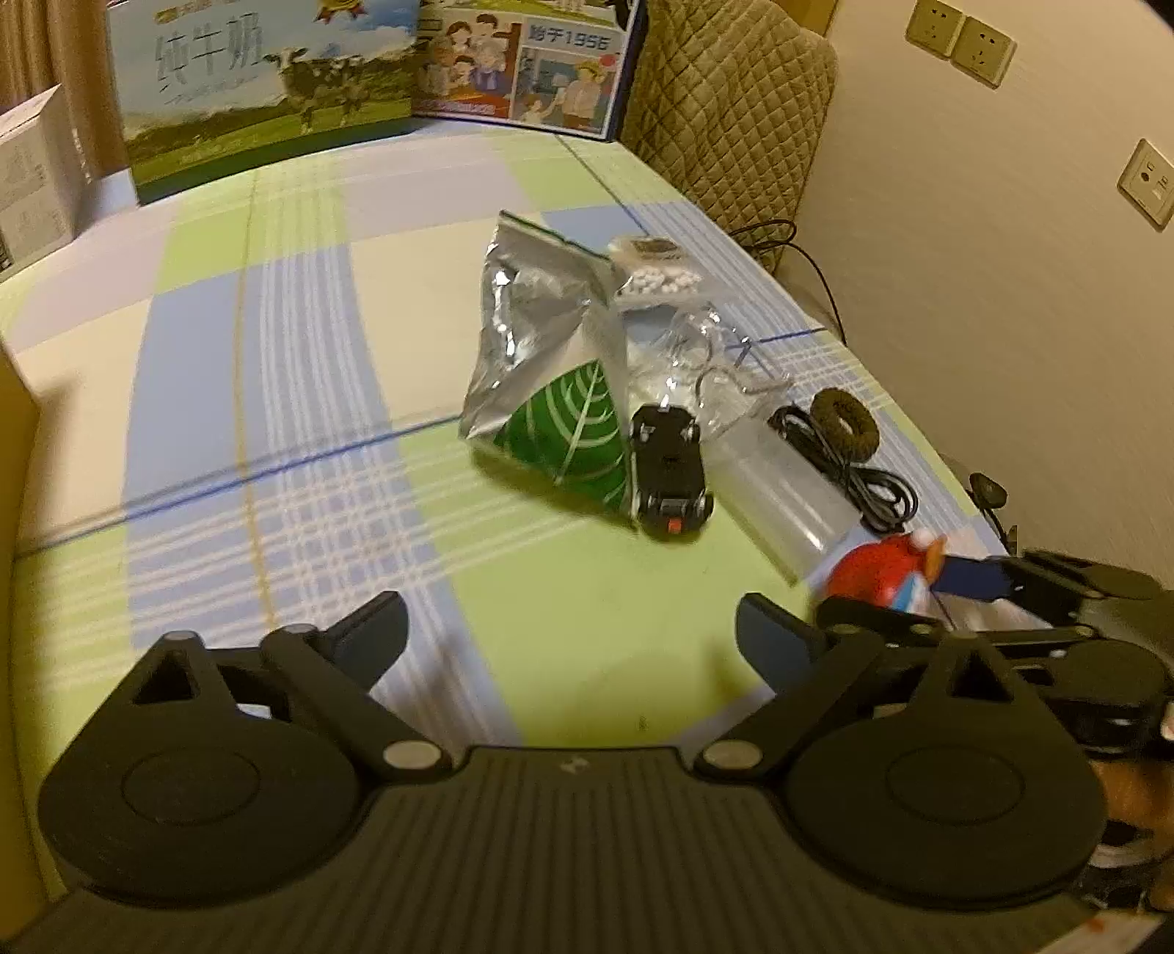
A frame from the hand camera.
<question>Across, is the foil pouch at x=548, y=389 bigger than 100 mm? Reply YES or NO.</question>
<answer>NO</answer>
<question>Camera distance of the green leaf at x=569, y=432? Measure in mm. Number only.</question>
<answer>231</answer>
